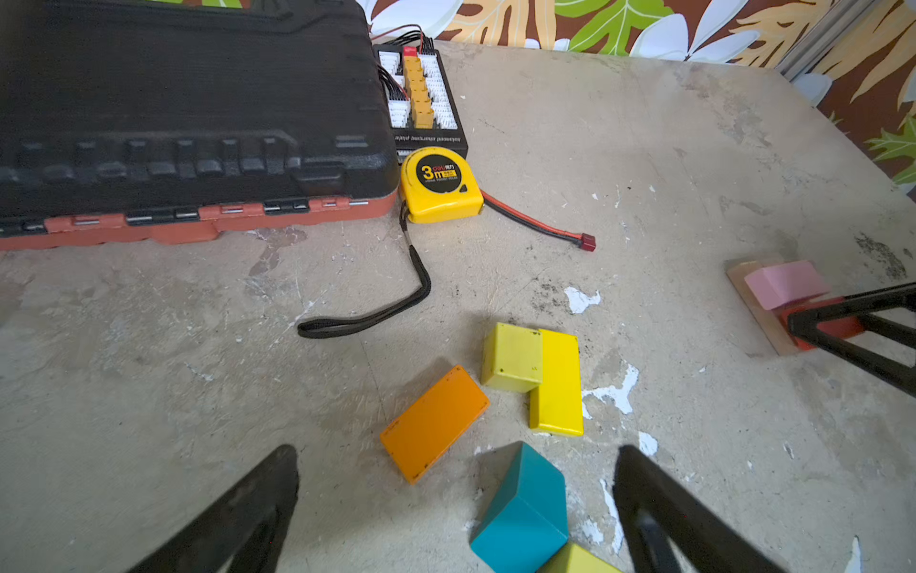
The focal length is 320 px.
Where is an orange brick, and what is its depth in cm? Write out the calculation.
Position in the image: (440, 416)
Opposite edges: (413, 404), (454, 442)
Size in the image = sqrt((454 - 413)^2 + (442 - 404)^2) = 56 px
True size ≈ 2.9 cm
Depth = focal length * true size / size in the image = 320 * 2.9 / 56 = 16.6 cm
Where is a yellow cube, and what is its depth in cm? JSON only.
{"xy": [555, 414], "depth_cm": 18.9}
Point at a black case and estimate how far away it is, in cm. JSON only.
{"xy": [173, 108], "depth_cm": 18.1}
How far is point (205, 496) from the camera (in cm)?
15.4
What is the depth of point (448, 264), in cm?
23.9
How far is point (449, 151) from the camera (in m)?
0.25
